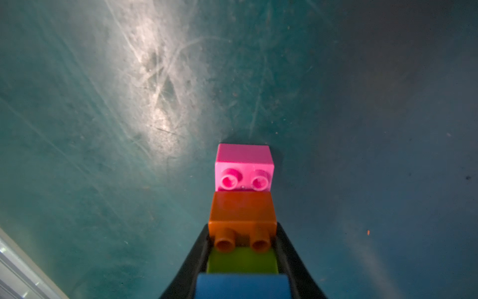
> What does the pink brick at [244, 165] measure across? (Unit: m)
Just about 0.031 m.
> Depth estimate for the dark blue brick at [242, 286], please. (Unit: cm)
5.7 cm.
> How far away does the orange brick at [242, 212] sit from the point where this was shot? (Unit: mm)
Somewhere near 81 mm.
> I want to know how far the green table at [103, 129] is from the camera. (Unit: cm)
10.0 cm or so.
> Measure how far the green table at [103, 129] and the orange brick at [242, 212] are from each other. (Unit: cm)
Close to 9.3 cm.
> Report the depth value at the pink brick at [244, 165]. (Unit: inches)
Roughly 3.5 in from the viewpoint.
